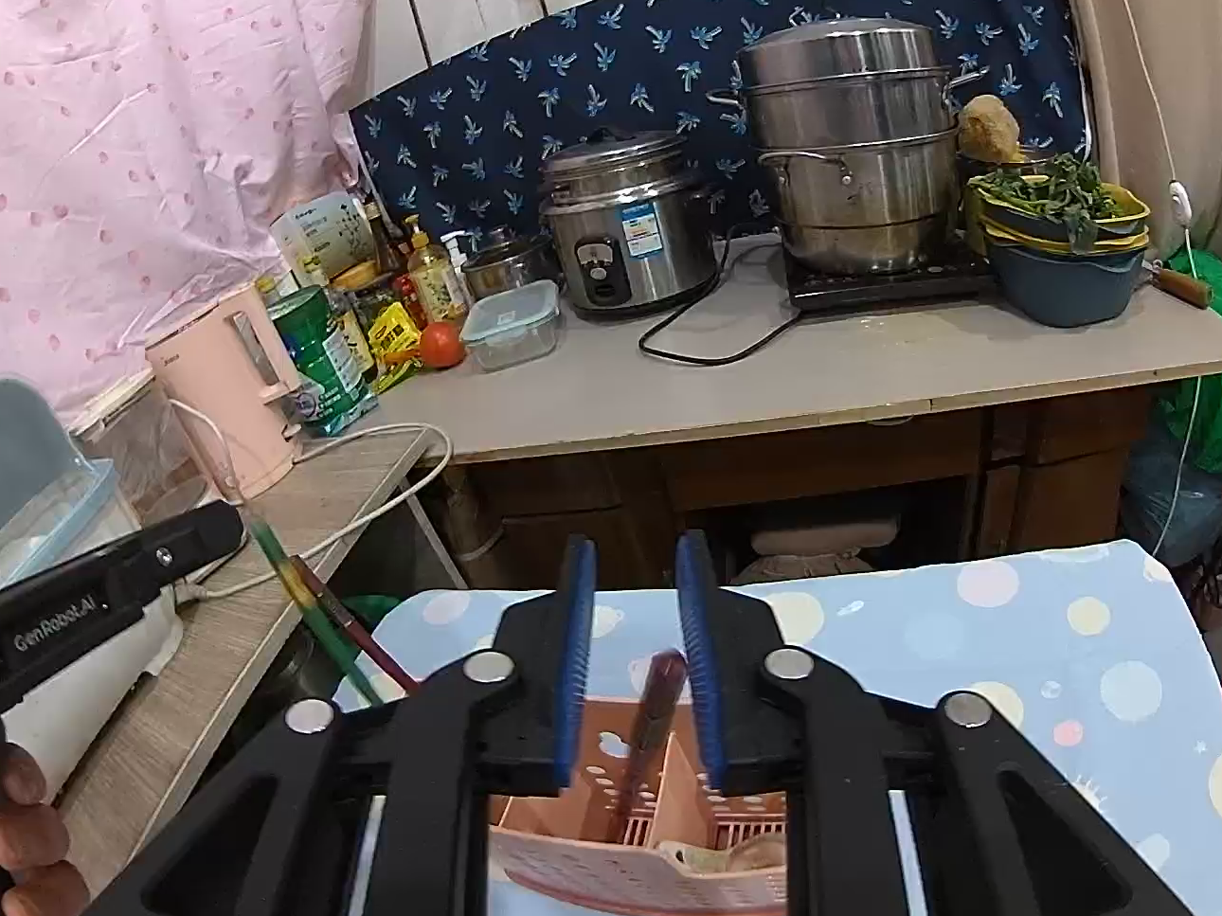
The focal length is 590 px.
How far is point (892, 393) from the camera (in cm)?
54.9
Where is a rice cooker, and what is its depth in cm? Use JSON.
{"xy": [627, 206], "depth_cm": 79.1}
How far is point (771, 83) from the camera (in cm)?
63.0
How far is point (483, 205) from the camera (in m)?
1.155
